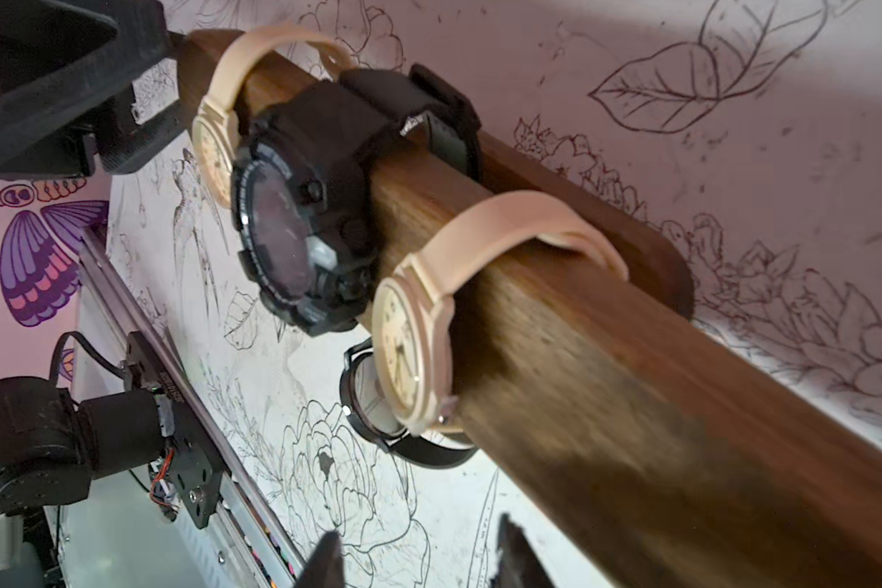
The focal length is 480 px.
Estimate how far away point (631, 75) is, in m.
0.163
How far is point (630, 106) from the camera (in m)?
0.164
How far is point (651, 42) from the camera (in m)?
0.158
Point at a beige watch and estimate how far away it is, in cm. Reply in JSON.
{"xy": [413, 298], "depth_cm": 10.2}
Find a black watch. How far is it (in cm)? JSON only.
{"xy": [313, 143], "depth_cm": 11.8}
